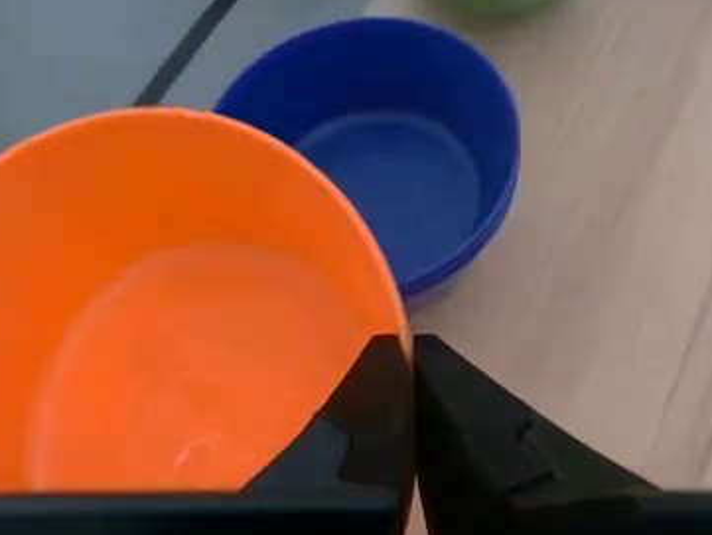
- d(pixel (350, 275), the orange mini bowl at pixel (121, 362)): 65 mm
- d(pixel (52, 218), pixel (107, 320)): 29 mm
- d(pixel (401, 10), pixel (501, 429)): 306 mm
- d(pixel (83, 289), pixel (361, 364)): 91 mm
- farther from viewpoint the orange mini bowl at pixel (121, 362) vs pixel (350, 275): The orange mini bowl at pixel (121, 362)
